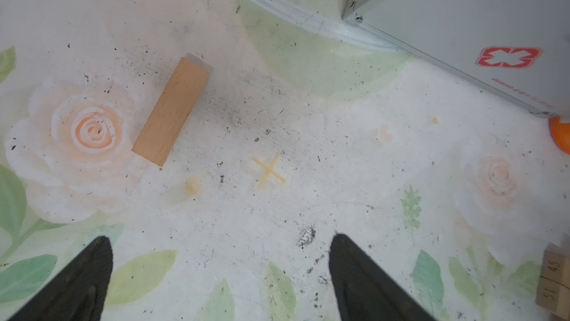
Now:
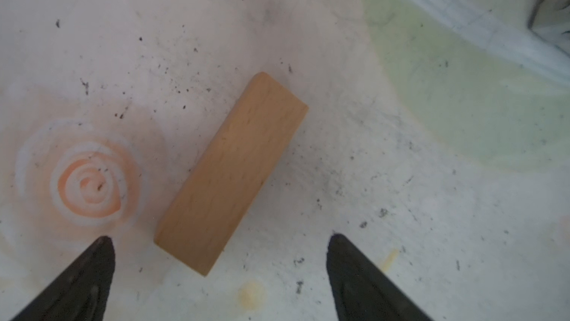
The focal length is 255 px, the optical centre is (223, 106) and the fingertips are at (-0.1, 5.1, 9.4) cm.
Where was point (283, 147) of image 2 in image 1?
[198, 94]
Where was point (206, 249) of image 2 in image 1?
[161, 151]
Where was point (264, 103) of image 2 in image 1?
[184, 73]
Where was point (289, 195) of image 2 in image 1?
[209, 126]
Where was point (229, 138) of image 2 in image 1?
[167, 92]
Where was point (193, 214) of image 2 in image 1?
[151, 134]
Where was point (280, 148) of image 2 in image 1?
[196, 94]
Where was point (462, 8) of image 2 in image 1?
[300, 12]
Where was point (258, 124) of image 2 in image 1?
[182, 83]
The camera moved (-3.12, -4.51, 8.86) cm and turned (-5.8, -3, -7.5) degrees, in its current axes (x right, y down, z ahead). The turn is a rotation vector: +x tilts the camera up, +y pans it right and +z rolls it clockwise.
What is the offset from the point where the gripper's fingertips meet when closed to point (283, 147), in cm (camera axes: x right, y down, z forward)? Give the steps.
Match in image 1: (198, 94)
Lens distortion: small
With the camera's turn undone = (198, 94) rotated by (5.8, 3, 7.5) degrees = (215, 66)
Shift in y = 66 - 147 = -81 px
Pixels from centre = 66 - 106 = -40 px
Depth = (focal length * move down - pixels from centre * move ahead) / shift = (255 * (-4.51) - (-40) * 8.86) / (-81) = (-1150.05 - (-354.4)) / (-81) = -795.65 / (-81) = 9.8 cm
Right of the camera = (x - centre x) * depth / focal length = (283 - 223) * 9.8 / 255 = 2.3 cm
Down from the camera = (y - centre y) * depth / focal length = (147 - 106) * 9.8 / 255 = 1.6 cm
From the fingertips = (right, down, depth) - fingertips = (2.3, 1.6, 9.8) - (-0.1, 5.1, 9.4) = (2.4, -3.5, 0.4) cm
Between the fingers? no
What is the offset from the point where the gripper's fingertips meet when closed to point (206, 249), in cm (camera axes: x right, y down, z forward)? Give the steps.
Match in image 1: (161, 151)
Lens distortion: small
With the camera's turn undone = (161, 151) rotated by (5.8, 3, 7.5) degrees = (172, 117)
Shift in y = 117 - 249 = -132 px
Pixels from centre = 117 - 106 = 11 px
Depth = (focal length * move down - pixels from centre * move ahead) / shift = (255 * (-4.51) - 11 * 8.86) / (-132) = (-1150.05 - 97.46) / (-132) = -1247.51 / (-132) = 9.5 cm
Right of the camera ≈ -0.6 cm
Down from the camera ≈ 5.0 cm
From the fingertips = (right, down, depth) - fingertips = (-0.6, 5.0, 9.5) - (-0.1, 5.1, 9.4) = (-0.5, -0.1, 0.1) cm
Between the fingers? yes
